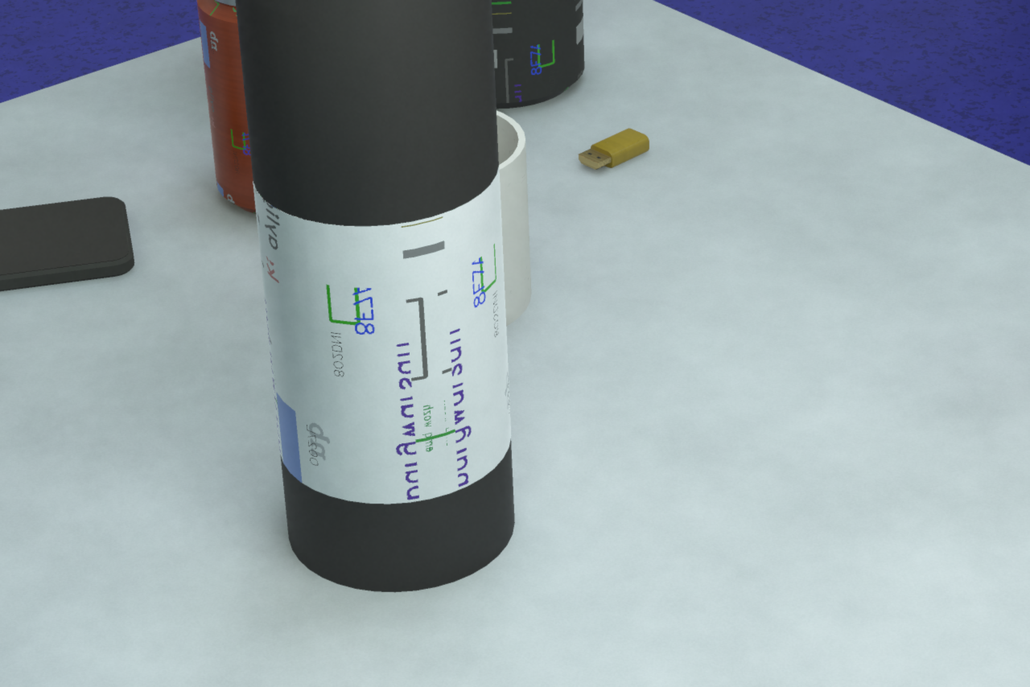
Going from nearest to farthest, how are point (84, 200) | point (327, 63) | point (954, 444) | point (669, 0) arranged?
point (327, 63), point (954, 444), point (84, 200), point (669, 0)

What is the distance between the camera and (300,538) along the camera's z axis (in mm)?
977

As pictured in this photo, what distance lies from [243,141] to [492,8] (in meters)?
0.159

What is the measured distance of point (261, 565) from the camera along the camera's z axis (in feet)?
3.225

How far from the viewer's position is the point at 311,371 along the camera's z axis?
0.925 m

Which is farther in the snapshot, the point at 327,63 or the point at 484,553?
the point at 484,553

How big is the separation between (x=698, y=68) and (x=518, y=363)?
308 mm

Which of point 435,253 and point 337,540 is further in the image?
point 337,540

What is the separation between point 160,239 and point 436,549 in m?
0.315

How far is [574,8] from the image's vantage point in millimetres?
1313

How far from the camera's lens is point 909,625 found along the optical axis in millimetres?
936

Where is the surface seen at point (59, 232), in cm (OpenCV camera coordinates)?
(-21.3, -5.2, 120.6)

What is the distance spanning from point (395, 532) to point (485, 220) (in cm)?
12.5

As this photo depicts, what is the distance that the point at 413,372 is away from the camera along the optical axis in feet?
3.011

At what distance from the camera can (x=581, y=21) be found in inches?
52.20

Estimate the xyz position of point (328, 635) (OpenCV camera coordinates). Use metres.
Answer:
(-0.068, 0.107, 0.944)

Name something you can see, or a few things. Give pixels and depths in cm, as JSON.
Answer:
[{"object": "plug", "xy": [615, 150], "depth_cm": 125.6}]

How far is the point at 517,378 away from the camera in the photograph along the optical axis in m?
1.094
